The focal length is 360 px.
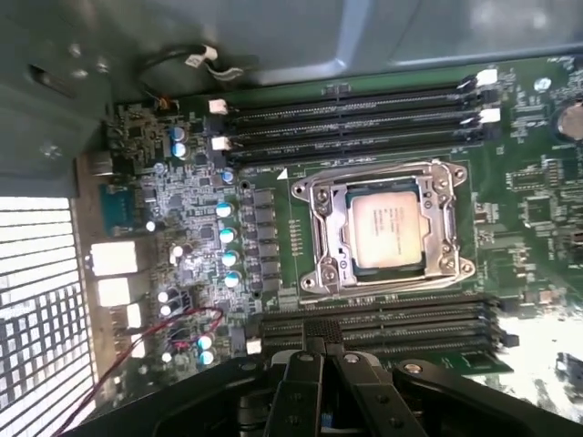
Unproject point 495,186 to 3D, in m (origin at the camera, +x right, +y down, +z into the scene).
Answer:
(0.119, -0.022, 0.210)

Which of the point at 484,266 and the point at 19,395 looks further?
the point at 484,266

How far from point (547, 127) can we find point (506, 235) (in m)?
0.07

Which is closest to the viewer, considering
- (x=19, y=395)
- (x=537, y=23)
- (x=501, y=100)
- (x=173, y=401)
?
(x=173, y=401)

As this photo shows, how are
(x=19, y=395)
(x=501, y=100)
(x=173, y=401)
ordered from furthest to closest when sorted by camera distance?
1. (x=501, y=100)
2. (x=19, y=395)
3. (x=173, y=401)

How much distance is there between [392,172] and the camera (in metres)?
0.21

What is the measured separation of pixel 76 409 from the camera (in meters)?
0.17

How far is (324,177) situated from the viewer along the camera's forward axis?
0.692 feet

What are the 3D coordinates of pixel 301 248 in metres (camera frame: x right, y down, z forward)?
(0.005, 0.016, 0.215)

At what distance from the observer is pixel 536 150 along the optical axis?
0.682 ft

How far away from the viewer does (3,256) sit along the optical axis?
141 mm

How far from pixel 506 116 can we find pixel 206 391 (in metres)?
0.21

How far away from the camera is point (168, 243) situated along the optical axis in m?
0.22

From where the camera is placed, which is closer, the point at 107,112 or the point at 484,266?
the point at 107,112

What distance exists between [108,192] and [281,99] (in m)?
0.12

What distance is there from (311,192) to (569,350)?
18.1 centimetres

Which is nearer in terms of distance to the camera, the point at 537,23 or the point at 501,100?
the point at 537,23

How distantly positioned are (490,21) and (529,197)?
103 millimetres

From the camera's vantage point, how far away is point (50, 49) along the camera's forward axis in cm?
13.3

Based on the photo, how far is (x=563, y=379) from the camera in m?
0.21

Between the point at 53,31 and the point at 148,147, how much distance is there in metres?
0.09

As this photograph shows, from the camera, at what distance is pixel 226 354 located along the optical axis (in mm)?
220

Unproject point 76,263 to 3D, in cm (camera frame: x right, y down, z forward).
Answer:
(-11.0, 2.1, 18.3)
